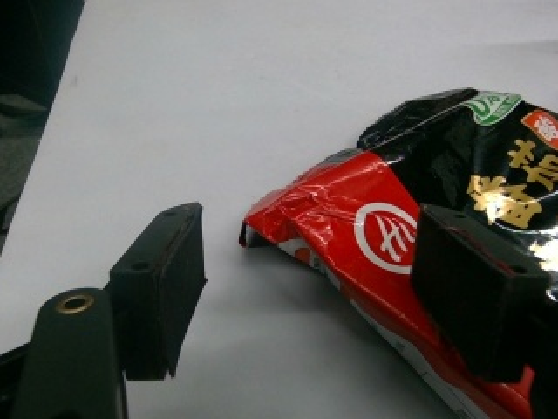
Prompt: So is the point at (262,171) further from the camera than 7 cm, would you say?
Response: Yes

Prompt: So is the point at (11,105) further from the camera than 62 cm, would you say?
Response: Yes

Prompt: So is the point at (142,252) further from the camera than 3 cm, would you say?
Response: Yes

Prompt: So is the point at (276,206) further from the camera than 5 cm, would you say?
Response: Yes

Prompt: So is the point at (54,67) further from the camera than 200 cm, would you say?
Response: No

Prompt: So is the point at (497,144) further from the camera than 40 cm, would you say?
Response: No

